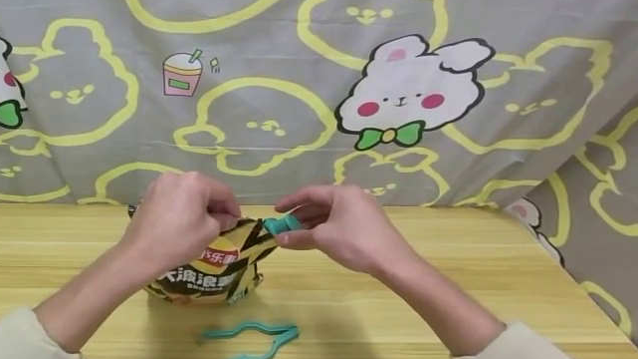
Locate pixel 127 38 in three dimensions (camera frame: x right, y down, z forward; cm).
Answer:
(-24.2, -20.2, 55.2)

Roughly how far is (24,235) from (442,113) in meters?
0.640

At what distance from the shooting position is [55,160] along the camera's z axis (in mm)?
616

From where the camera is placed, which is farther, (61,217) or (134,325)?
(61,217)

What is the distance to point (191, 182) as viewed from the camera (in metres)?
0.384

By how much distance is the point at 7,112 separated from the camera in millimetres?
559

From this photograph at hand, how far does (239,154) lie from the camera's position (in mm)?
705

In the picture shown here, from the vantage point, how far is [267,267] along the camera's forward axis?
0.659 metres

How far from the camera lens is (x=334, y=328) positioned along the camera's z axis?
585mm

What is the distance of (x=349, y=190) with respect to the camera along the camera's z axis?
44.8 centimetres

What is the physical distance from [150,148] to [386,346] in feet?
1.392

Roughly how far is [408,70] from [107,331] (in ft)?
1.776

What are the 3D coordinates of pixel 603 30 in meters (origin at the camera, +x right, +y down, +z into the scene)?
(0.312, -0.190, 0.624)

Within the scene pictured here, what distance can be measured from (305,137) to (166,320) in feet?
1.136

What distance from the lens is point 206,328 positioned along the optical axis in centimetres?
54.7

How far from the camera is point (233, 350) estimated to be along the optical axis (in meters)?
0.532

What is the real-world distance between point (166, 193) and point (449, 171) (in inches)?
20.59

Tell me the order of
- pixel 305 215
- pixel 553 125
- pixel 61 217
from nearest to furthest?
1. pixel 305 215
2. pixel 61 217
3. pixel 553 125

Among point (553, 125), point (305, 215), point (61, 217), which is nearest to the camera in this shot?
point (305, 215)

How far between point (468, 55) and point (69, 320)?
0.602m

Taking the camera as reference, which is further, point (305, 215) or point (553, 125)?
point (553, 125)

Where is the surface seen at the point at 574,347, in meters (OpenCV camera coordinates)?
(0.285, 0.216, 0.655)
